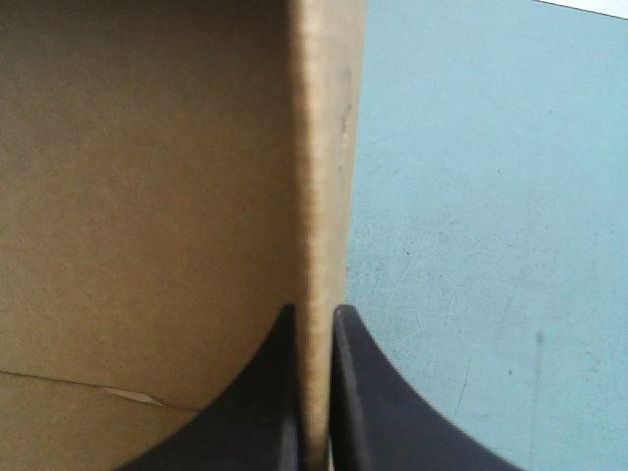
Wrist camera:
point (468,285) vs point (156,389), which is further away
point (468,285)
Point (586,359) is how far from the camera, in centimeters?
~37.9 centimeters
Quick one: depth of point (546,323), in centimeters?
~38.7 centimeters
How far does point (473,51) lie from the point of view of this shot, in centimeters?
~48.4 centimeters
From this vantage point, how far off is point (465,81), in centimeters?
~47.0 centimeters
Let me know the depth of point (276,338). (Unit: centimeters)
~10.0 centimeters
